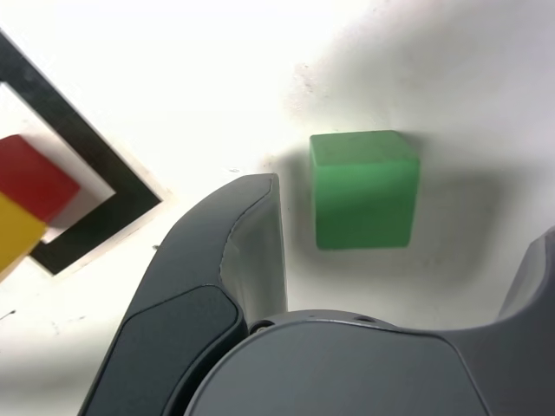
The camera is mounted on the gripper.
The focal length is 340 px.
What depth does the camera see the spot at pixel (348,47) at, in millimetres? 145 millimetres
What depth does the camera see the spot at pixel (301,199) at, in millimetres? 181 millimetres
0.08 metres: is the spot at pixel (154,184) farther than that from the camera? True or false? true
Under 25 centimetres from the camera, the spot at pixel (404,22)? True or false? true
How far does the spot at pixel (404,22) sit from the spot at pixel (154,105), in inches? 4.6 inches
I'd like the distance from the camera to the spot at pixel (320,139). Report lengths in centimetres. 15.5 centimetres
